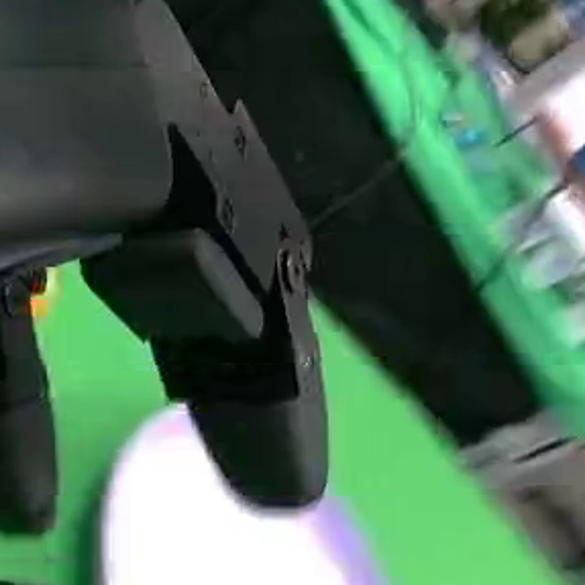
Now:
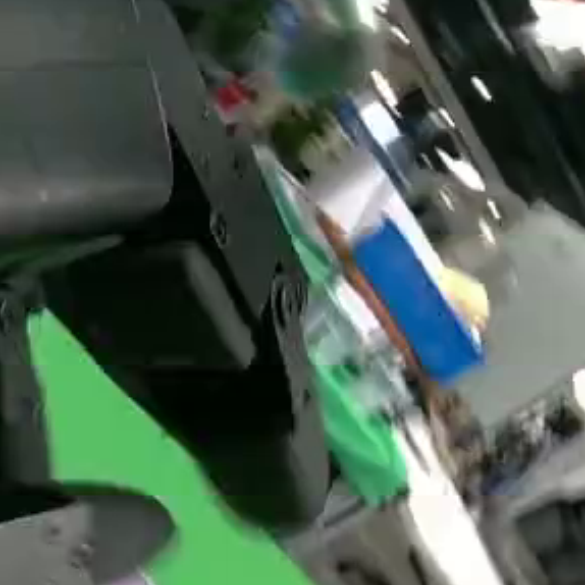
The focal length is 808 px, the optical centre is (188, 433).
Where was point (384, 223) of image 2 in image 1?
out of view
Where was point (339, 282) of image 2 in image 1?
[557, 194]
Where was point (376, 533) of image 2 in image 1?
[574, 470]
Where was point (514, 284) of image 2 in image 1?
out of view
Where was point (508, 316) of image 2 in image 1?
out of view
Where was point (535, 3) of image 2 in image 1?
out of view
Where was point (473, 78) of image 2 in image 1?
out of view
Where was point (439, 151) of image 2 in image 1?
out of view
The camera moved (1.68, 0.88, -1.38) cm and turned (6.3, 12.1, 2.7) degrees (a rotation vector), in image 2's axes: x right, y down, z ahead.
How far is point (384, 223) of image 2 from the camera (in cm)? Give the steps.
Same point in image 1: out of view, so can't triangulate
Depth by eye ≈ 101.0 cm
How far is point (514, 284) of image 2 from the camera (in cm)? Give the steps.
Same point in image 1: out of view, so can't triangulate
Depth by eye ≈ 147.9 cm
